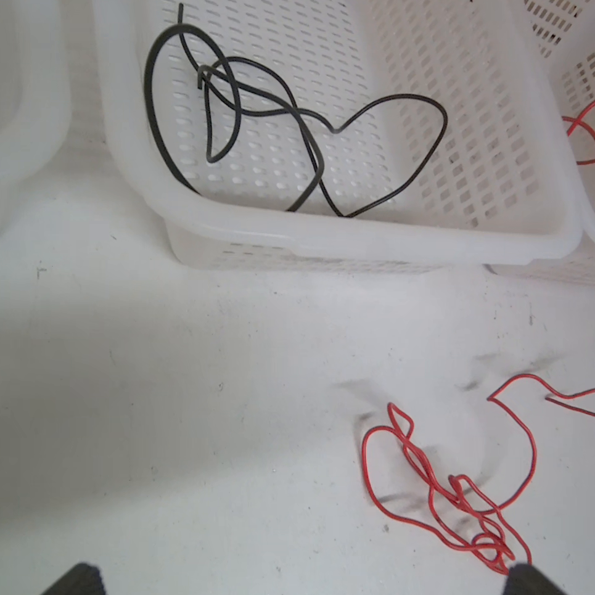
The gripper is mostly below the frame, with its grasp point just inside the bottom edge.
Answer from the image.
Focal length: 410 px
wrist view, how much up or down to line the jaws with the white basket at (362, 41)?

Shift 155 mm up to line up.

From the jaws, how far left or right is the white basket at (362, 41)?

Roughly 56 mm right for the white basket at (362, 41).

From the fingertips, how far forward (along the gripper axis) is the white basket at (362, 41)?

I'd say 383 mm.

